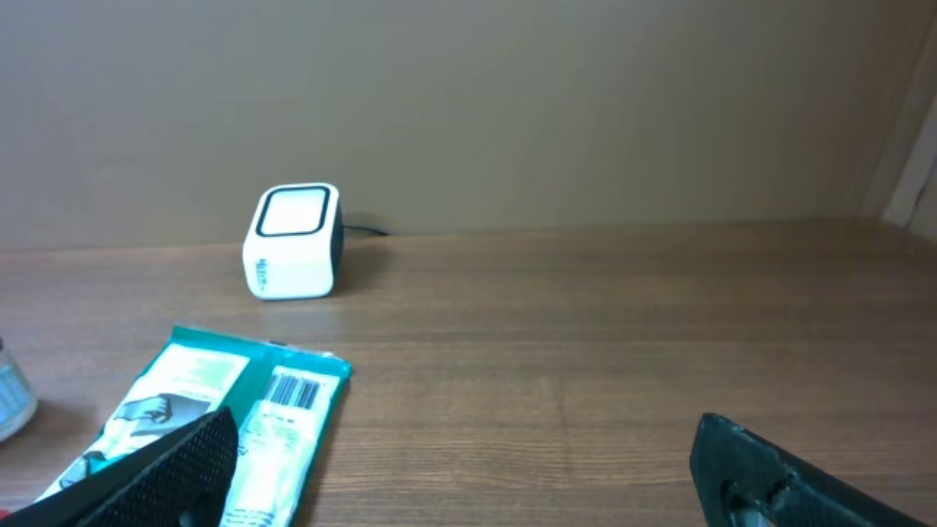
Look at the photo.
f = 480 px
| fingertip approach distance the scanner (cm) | 37.2 |
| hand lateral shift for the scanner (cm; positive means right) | -17.5 |
